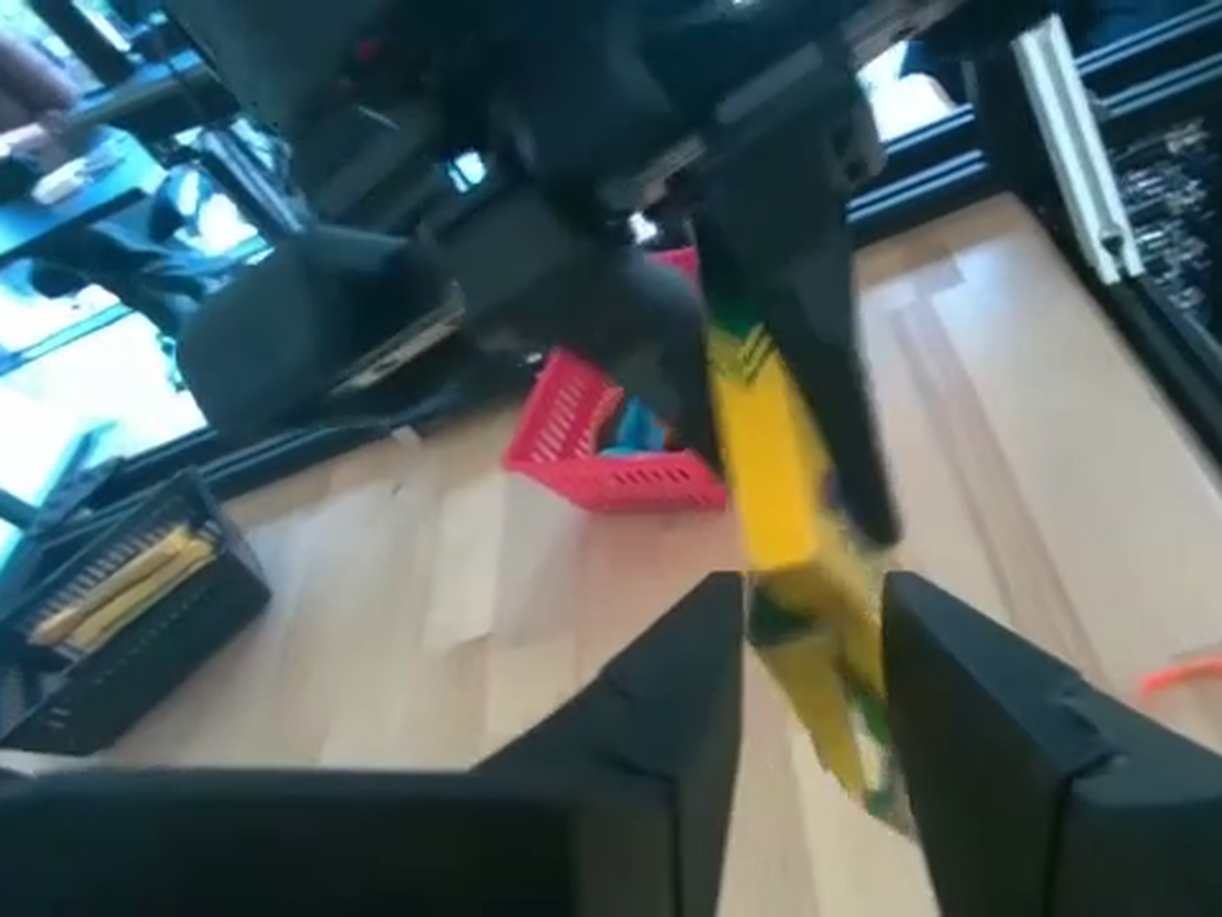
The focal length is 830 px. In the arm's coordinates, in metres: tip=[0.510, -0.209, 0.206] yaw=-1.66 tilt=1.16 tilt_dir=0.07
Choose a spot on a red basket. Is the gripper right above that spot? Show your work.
Red basket: at (665, 480)
Going straight down, the gripper lands at: (835, 659)
Gap right in the image ≈ -0.104 m
Gap up in the image ≈ 0.202 m
Image right, in the arm's axes = (cos(yaw), sin(yaw)) = (cos(-1.66), sin(-1.66)) = (-0.089, -0.996)
Image up, in the arm's axes = (-sin(yaw), cos(yaw)) = (0.996, -0.089)
Move = gap right * image right + gap up * image up = -0.104 * (-0.089, -0.996) + 0.202 * (0.996, -0.089) = (0.210, 0.086) m
New position = tip + move = (0.510, -0.209) + (0.210, 0.086) = (0.720, -0.123) m
Distance to move = sqrt(0.210^2 + 0.086^2) = 0.227 m
Lined up (within 0.02 m)? 0.227 >= 0.02, so no
